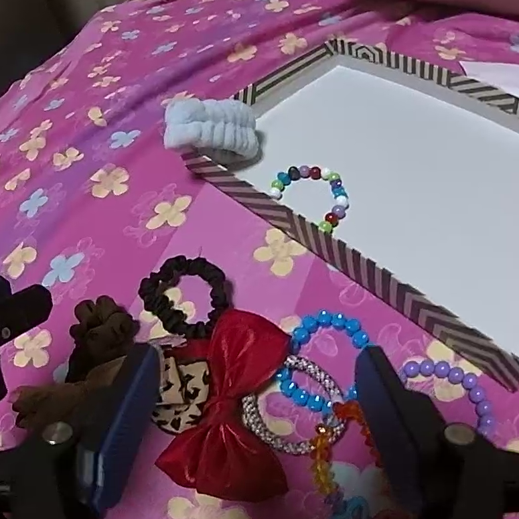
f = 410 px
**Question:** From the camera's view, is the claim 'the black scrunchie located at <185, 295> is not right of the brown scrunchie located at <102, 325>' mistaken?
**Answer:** yes

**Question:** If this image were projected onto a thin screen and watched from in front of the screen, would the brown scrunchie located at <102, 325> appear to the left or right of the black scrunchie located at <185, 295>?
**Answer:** left

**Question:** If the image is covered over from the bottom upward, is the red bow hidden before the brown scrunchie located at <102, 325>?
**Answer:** yes

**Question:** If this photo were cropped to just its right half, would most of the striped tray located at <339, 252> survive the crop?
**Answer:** yes

